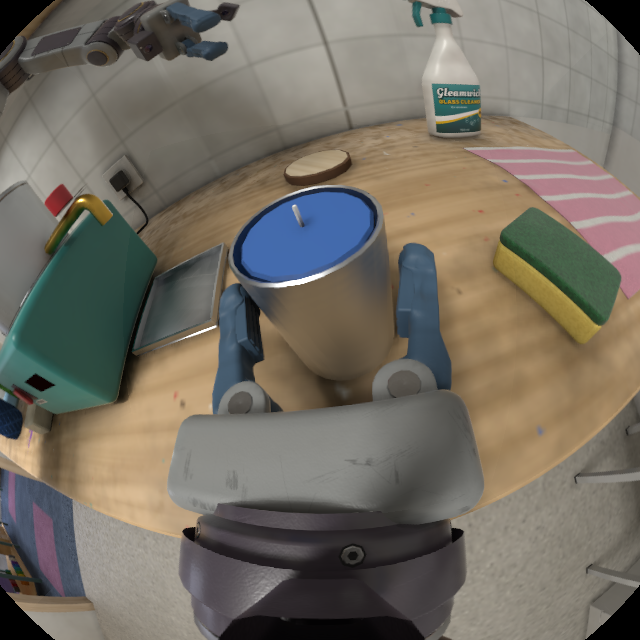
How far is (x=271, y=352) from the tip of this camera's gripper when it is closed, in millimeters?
72

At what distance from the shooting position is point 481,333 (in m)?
0.132

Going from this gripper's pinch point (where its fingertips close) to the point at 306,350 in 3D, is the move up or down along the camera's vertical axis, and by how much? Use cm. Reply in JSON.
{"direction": "down", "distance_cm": 3.4}

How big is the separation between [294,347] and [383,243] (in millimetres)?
65

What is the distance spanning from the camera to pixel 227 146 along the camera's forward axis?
0.402 meters

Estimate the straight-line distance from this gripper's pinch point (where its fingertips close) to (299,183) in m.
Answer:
0.238

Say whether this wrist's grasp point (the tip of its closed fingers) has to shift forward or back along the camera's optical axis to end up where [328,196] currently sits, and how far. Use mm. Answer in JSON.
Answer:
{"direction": "back", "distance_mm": 20}

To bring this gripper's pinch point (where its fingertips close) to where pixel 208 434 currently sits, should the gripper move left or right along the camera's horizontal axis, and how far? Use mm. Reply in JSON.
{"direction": "left", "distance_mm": 29}

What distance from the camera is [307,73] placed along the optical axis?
0.306 metres

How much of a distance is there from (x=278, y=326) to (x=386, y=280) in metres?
0.049

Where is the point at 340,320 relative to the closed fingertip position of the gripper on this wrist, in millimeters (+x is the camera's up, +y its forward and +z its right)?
(-20, -29, 6)

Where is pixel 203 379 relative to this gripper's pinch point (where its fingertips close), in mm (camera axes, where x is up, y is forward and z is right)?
(-65, 50, -90)

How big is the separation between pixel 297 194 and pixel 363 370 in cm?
9.9

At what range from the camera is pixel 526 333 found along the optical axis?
121 millimetres

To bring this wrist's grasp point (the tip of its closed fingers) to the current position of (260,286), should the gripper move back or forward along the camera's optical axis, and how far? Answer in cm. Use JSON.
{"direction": "back", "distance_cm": 4.3}

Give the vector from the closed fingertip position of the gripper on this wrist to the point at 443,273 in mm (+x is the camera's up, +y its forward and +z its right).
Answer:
(13, 42, 87)

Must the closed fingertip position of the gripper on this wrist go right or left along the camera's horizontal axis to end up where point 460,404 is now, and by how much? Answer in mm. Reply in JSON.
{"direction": "right", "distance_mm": 26}

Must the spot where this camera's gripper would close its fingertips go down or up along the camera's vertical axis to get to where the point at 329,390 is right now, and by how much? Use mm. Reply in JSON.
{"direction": "down", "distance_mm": 61}

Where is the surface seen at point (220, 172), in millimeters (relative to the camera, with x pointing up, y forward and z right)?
(317, 444, -214)

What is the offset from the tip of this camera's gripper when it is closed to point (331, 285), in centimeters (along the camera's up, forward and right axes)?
(-0.9, -4.4, 0.2)
